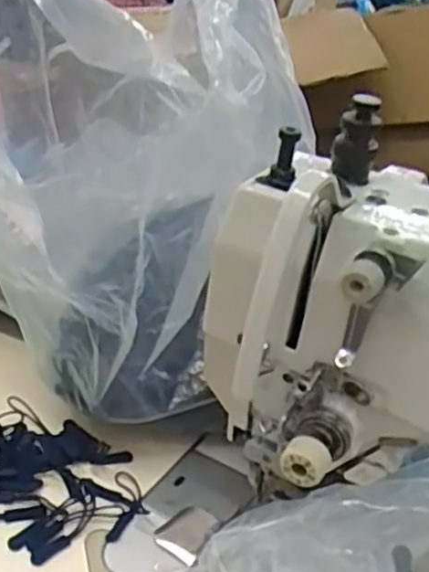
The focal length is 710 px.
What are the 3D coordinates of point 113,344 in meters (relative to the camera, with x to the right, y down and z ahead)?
(-0.058, 0.034, 0.401)

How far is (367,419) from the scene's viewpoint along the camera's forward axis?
0.33 meters

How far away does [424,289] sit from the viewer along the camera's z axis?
0.29m

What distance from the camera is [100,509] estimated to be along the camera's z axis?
417 millimetres

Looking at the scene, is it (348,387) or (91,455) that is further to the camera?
(91,455)

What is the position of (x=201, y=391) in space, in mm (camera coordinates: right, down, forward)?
(-9, 67, 442)

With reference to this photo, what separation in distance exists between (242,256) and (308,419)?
84 mm

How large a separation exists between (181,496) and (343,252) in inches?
8.46

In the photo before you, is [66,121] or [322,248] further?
[66,121]

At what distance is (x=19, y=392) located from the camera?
1.538ft

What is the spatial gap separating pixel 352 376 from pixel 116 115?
0.819ft

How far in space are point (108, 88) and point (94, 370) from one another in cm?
17.8

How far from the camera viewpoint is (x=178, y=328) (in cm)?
42.5

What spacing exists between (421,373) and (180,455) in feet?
0.72

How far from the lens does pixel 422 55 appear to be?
1332mm

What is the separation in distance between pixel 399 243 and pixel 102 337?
0.18 metres

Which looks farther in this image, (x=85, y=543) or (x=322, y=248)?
(x=85, y=543)

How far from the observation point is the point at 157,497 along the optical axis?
0.44 meters

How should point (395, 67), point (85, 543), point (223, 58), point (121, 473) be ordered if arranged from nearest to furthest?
point (223, 58) → point (85, 543) → point (121, 473) → point (395, 67)

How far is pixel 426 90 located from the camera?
130.4cm

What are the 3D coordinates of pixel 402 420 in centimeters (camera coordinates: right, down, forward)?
(8.4, 6.1, 31.9)

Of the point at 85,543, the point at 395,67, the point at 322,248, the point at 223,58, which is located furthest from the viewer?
the point at 395,67

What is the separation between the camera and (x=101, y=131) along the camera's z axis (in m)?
0.47
